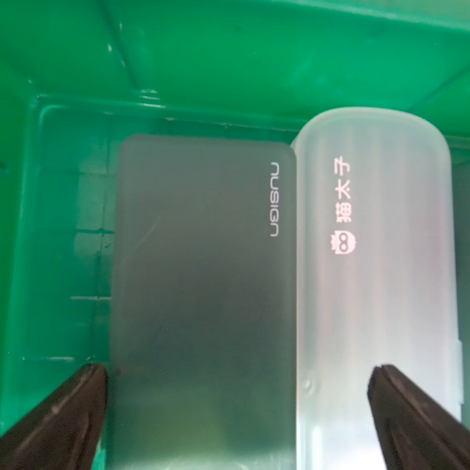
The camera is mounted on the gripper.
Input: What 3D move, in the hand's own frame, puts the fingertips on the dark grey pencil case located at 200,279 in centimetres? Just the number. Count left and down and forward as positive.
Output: 1.8, -2.7, 1.9
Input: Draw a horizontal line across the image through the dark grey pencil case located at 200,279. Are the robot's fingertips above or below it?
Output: below
